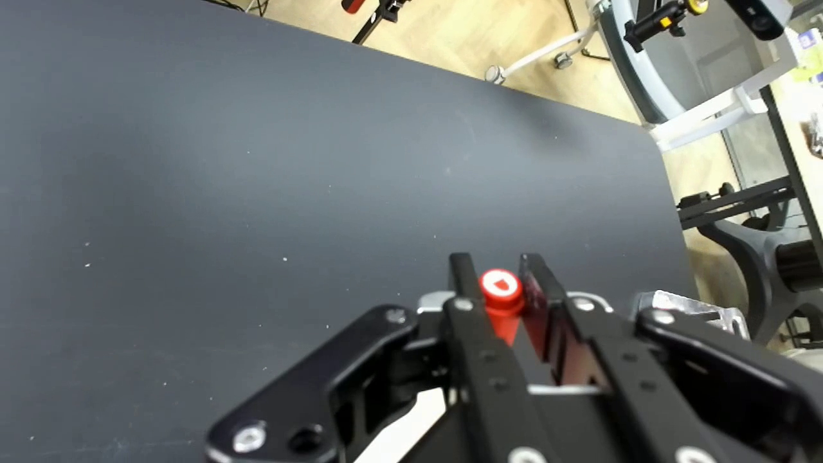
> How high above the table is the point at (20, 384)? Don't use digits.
zero centimetres
